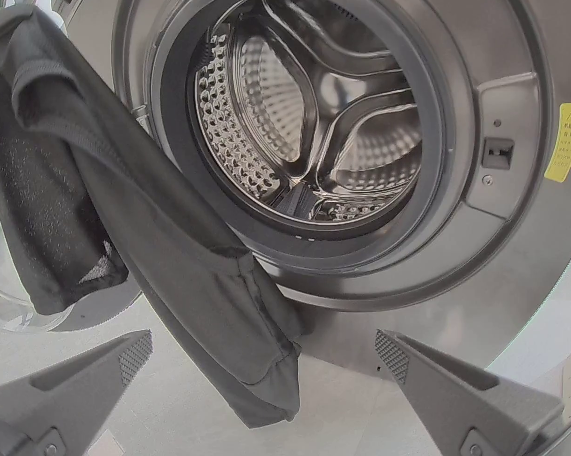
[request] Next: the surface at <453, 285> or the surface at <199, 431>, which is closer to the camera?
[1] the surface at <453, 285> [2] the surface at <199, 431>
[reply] [1]
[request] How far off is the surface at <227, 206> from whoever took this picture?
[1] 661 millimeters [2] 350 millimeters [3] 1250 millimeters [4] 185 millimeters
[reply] [2]
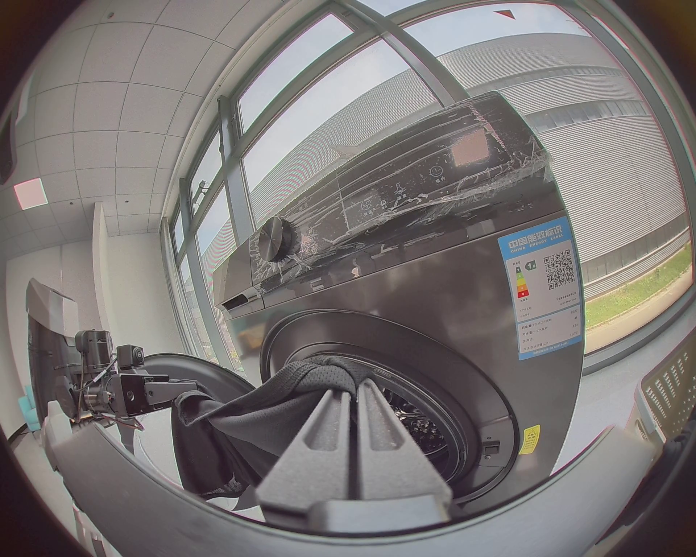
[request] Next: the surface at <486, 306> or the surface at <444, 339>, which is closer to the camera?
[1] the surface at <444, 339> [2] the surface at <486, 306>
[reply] [2]
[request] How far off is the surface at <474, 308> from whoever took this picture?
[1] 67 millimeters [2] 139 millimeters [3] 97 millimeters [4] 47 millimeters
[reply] [2]
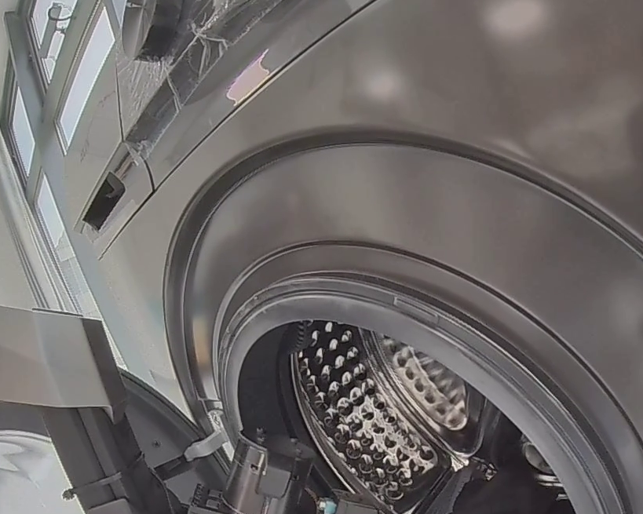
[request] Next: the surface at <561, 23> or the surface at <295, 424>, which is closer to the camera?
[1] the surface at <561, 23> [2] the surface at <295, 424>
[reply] [1]
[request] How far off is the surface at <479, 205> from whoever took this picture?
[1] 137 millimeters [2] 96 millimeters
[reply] [1]
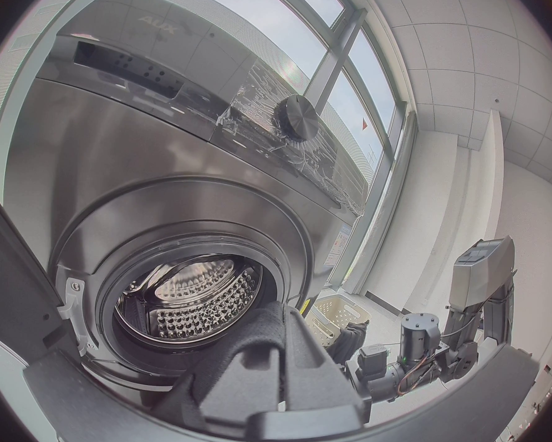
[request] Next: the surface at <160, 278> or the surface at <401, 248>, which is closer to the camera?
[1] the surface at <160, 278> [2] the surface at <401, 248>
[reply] [1]
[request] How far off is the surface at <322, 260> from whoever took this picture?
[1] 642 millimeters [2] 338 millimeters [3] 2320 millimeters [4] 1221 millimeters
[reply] [2]
